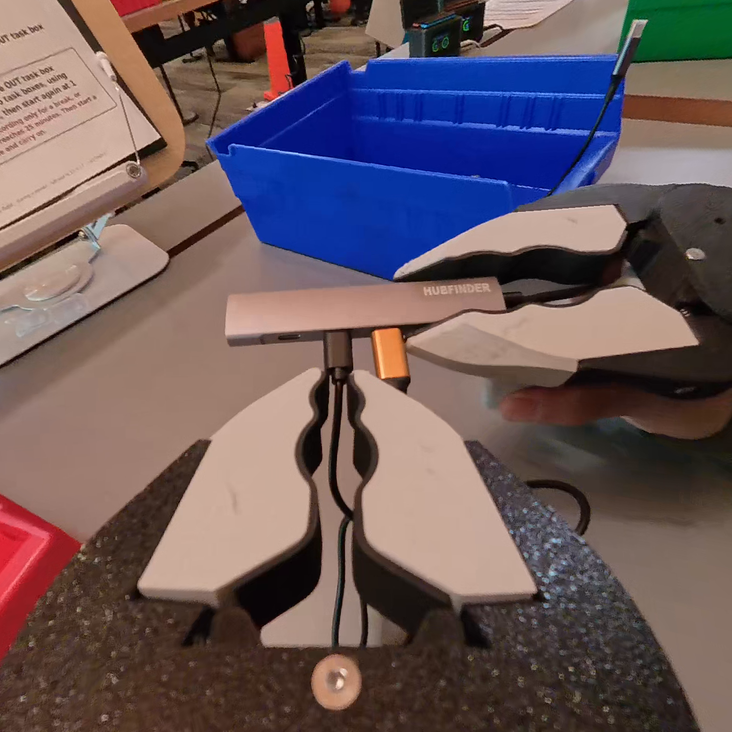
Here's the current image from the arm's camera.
**Question:** Distance from camera: which is greater, point (253, 22) or point (33, 110)?
**Answer:** point (253, 22)

**Question:** Verify: point (685, 624) has smaller depth from the camera than point (505, 695).
**Answer:** No

**Question:** Estimate the distance from the camera to point (310, 15).
**Answer:** It's 4884 mm away.

**Question:** Is point (674, 236) or point (567, 352) the nearer one?
**Answer:** It's point (567, 352).

**Question:** How far is it from point (685, 624) over to point (567, 352)?
**Answer:** Somewhere around 144 mm.

